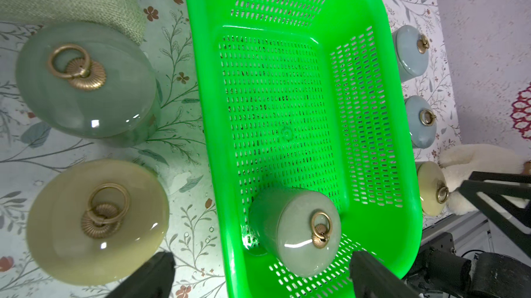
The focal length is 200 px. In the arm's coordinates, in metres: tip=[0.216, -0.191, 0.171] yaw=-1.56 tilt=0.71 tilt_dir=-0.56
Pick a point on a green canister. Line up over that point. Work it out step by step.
Green canister: pixel (84, 81)
Spot straight below the gripper: (234, 228)
Gap right in the image: about -0.100 m
Gap up in the image: about 0.097 m
Image right, in the arm's axes = (cos(yaw), sin(yaw)) = (cos(-1.56), sin(-1.56)) = (0.011, -1.000)
Image up, in the arm's axes = (-sin(yaw), cos(yaw)) = (1.000, 0.011)
Move = gap right * image right + gap up * image up = -0.100 * (0.011, -1.000) + 0.097 * (1.000, 0.011) = (0.096, 0.101) m
New position = tip + move = (0.216, -0.191) + (0.096, 0.101) = (0.312, -0.090) m
Distance to move = sqrt(0.096^2 + 0.101^2) = 0.139 m
Already lined up (within 0.02 m)? 0.139 >= 0.02, so no
